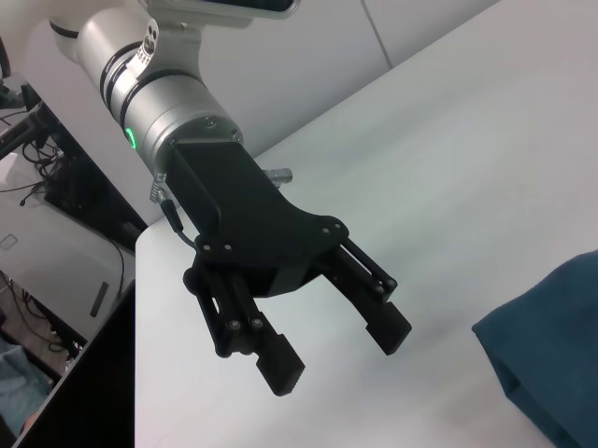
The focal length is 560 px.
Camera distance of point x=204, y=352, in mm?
Estimated at 468 mm.
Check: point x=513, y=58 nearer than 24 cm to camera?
no
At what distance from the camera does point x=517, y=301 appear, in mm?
I'd say 294 mm.
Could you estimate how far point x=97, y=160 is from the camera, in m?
The camera is 0.667 m from point x=97, y=160.
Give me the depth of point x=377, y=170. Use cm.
Approximately 54.9 cm.
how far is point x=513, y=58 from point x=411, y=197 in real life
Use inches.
Approximately 8.5 in.
